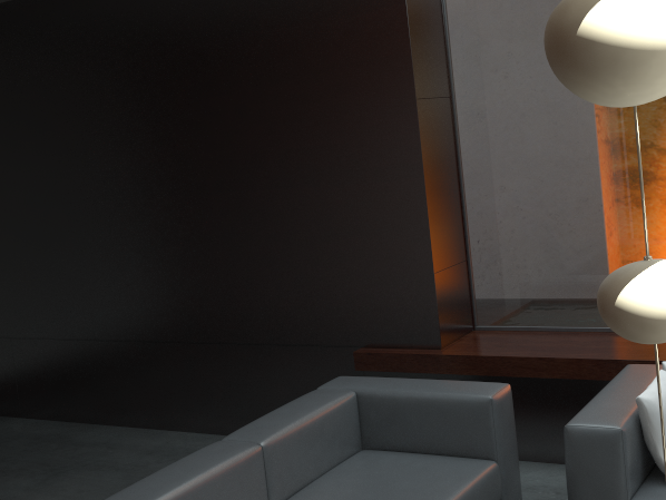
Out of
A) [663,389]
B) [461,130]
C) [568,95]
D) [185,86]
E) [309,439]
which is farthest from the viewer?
[185,86]

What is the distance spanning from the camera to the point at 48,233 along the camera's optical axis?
274 inches

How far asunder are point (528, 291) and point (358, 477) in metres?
1.89

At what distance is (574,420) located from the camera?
3.83m

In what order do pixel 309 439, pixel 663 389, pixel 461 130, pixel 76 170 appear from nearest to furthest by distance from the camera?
1. pixel 663 389
2. pixel 309 439
3. pixel 461 130
4. pixel 76 170

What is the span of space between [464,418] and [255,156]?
230 cm

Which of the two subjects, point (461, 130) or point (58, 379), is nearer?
point (461, 130)

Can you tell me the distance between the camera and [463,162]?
575 cm

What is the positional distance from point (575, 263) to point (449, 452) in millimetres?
1594

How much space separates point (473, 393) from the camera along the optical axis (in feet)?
14.3

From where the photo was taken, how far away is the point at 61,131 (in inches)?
265

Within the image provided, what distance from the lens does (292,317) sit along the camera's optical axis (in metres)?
5.98

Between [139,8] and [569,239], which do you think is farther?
[139,8]

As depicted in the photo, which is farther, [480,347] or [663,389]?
[480,347]

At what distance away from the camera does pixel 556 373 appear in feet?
16.6

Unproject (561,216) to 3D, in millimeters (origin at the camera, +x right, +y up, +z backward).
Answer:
(1278, 187, -5495)

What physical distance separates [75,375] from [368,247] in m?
2.63

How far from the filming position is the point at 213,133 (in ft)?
19.9

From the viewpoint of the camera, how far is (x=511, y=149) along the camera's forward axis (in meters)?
5.58

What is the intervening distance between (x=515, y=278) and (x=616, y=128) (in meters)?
1.04

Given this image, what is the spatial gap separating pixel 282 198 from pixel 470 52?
139cm

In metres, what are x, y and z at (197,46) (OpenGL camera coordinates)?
(-0.83, 1.25, -6.03)

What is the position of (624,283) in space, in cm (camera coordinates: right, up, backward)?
(20, -2, -69)
